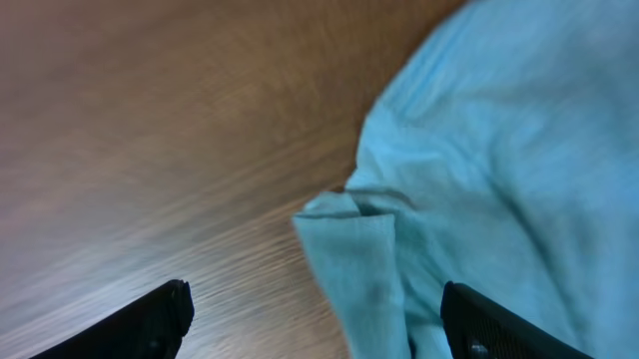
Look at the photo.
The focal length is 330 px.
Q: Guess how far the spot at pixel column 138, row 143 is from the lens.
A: 180 mm
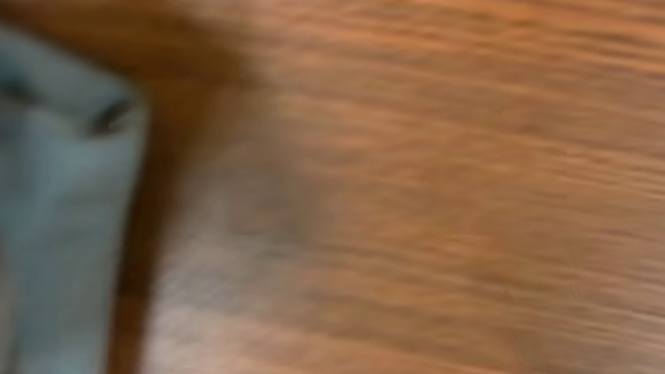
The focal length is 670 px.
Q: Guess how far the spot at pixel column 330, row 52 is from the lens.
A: 157 mm
